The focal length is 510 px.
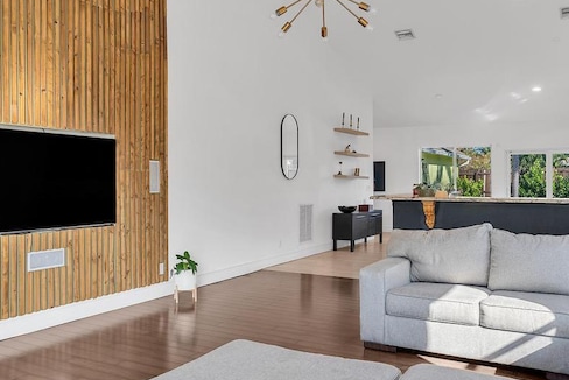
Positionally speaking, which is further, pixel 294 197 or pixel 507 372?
pixel 294 197

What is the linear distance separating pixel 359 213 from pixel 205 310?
15.7 feet

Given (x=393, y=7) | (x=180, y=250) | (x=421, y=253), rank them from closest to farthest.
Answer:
(x=421, y=253) < (x=180, y=250) < (x=393, y=7)

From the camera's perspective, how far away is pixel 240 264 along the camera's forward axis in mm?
6767

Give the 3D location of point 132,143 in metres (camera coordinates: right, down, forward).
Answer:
(-1.53, -0.46, 5.17)

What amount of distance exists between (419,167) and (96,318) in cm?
926

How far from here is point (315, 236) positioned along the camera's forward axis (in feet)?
28.2

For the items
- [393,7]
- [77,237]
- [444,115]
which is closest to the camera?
[77,237]

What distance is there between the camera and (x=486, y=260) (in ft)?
12.3

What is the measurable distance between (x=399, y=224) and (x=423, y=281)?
2.24 meters

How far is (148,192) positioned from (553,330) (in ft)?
12.8

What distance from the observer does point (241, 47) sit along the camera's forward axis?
269 inches

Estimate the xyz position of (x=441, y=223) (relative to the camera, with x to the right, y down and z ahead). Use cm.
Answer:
(180, 38, 588)

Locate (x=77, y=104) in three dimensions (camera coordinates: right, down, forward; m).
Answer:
(-1.85, -0.77, 4.61)

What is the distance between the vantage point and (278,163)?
759 centimetres

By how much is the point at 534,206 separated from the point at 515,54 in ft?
11.6

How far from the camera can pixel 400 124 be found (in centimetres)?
1226

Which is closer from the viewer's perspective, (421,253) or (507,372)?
(507,372)

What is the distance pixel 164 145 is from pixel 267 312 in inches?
84.0

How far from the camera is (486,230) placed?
12.7 feet

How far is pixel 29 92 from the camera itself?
4211 mm

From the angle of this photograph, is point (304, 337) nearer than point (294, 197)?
Yes

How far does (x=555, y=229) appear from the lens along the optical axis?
17.6 feet
